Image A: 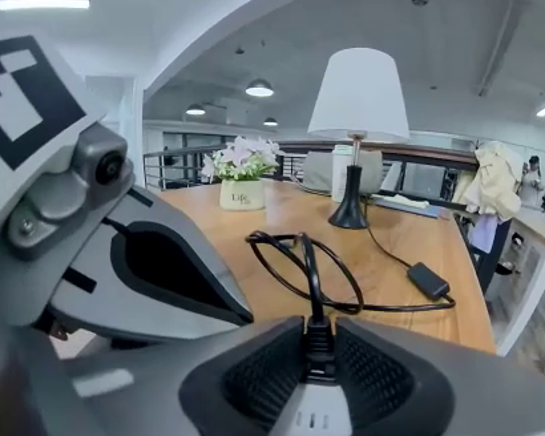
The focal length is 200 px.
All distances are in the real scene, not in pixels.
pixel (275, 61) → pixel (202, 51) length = 2.300 m
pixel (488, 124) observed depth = 2.781 m
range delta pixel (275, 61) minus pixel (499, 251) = 3.057 m
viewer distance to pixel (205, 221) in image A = 0.455 m
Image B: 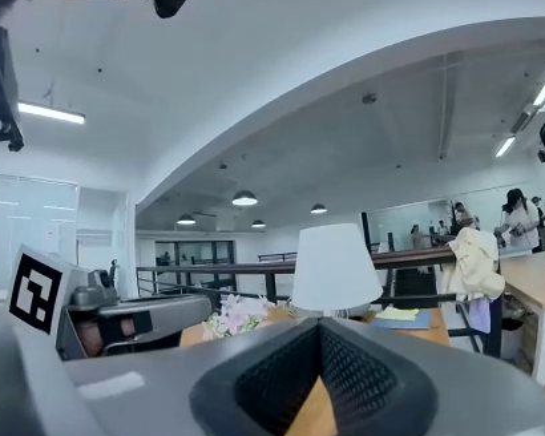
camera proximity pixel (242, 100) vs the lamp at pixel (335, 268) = the lamp at pixel (335, 268)
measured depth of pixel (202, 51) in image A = 1.871 m
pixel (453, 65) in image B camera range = 1.595 m
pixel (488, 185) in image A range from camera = 0.452 m
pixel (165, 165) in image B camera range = 2.611 m
